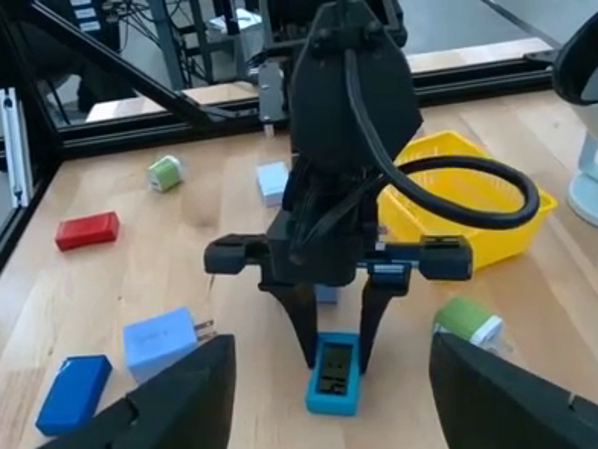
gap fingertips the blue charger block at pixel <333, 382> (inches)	9.6
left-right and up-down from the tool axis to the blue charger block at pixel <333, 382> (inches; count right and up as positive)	0.7, -5.4
